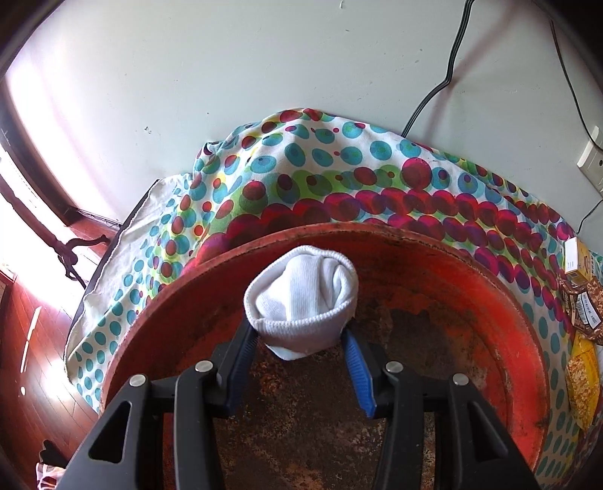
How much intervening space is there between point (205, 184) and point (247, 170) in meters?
0.083

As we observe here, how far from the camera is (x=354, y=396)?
0.413 feet

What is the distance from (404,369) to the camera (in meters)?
0.068

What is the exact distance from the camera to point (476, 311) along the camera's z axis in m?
0.138

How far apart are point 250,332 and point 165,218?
1.312 ft

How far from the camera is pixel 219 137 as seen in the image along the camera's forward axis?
0.330 meters

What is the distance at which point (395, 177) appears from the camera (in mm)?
218

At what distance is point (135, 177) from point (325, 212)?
598mm

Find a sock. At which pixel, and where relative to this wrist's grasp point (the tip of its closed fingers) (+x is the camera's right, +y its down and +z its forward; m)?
(302,298), offset (0.002, -0.018, -0.030)

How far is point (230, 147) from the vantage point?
0.243 metres

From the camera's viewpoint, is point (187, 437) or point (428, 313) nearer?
point (187, 437)

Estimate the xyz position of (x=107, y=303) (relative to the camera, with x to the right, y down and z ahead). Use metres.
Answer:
(-0.345, 0.079, 0.310)

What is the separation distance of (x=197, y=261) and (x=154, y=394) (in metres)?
0.120

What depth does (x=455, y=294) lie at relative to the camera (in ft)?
0.476

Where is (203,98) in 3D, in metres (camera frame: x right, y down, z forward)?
(-0.144, -0.247, 0.269)

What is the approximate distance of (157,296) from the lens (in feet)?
0.402

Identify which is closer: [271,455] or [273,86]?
[271,455]

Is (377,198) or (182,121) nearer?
(377,198)
